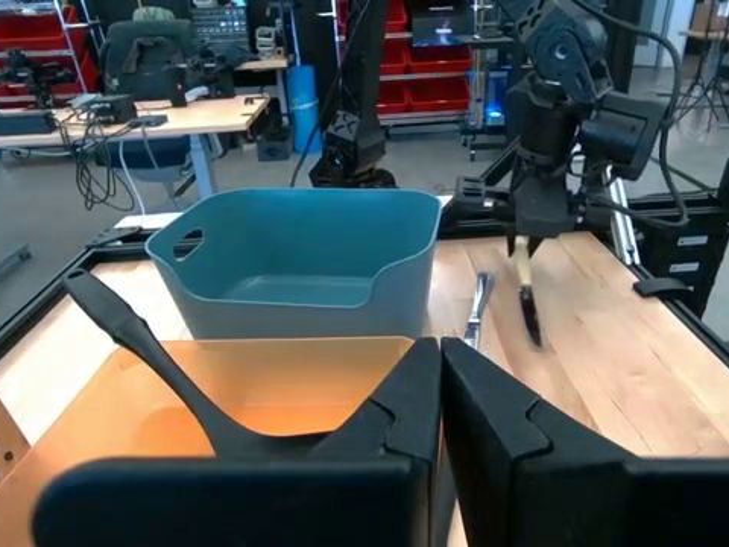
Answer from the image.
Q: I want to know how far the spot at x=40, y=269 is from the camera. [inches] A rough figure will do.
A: The spot at x=40, y=269 sits about 100 inches away.
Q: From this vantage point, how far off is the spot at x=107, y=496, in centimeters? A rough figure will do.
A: Approximately 4 centimeters.
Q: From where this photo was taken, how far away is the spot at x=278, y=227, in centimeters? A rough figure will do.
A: I'd estimate 61 centimeters.
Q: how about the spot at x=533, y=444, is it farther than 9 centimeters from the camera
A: no
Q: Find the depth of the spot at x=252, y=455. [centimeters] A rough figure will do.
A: It's about 35 centimeters away.
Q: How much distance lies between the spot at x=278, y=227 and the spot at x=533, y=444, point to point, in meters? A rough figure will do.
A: Estimated: 0.57 meters.
